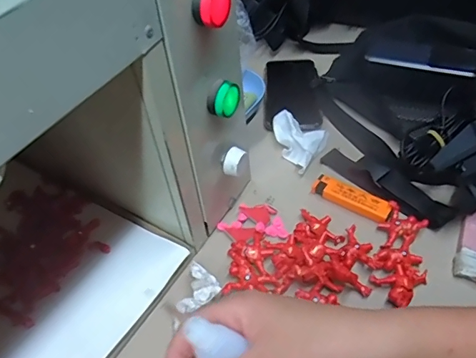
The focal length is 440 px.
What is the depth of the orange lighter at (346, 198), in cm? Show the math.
Endpoints: (315, 181), (389, 216)
True span ≈ 8.1 cm
Apparent span = √((389 − 315)² + (216 − 181)²) = 82 px
Depth = focal length × true span / apparent span = 440 × 8.1 / 82 = 43.5 cm
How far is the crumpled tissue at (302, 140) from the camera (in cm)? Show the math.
Endpoints: (273, 117), (318, 153)
True span ≈ 6.5 cm
Apparent span = √((318 − 273)² + (153 − 117)²) = 58 px
Depth = focal length × true span / apparent span = 440 × 6.5 / 58 = 49.3 cm
